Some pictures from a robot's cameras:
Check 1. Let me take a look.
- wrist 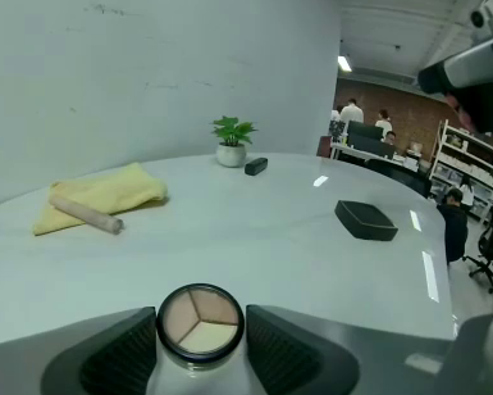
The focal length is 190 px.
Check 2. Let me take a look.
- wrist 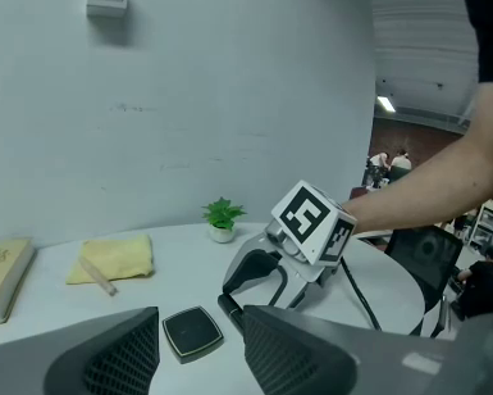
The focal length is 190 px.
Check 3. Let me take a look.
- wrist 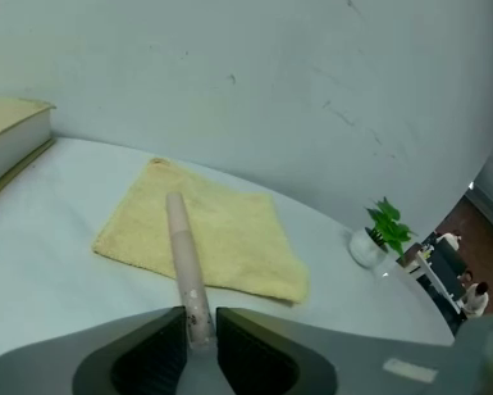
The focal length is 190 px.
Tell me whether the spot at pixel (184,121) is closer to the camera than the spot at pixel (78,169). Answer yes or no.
No.
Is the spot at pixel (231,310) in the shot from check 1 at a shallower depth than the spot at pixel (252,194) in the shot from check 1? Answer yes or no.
Yes.
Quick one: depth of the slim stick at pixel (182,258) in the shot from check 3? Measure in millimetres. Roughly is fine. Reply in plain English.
From where the picture was taken, the slim stick at pixel (182,258) in the shot from check 3 is about 123 mm away.
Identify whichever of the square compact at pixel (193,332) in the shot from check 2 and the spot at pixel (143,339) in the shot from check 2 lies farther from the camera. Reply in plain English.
Comparing the square compact at pixel (193,332) in the shot from check 2 with the spot at pixel (143,339) in the shot from check 2, the object at greater depth is the square compact at pixel (193,332) in the shot from check 2.
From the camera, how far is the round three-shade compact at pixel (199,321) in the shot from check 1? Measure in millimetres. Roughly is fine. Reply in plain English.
As far as I can tell, the round three-shade compact at pixel (199,321) in the shot from check 1 is 91 mm from the camera.
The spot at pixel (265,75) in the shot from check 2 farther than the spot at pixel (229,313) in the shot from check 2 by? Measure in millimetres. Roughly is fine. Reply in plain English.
Along the optical axis, the spot at pixel (265,75) in the shot from check 2 is offset behind the spot at pixel (229,313) in the shot from check 2 by 404 mm.
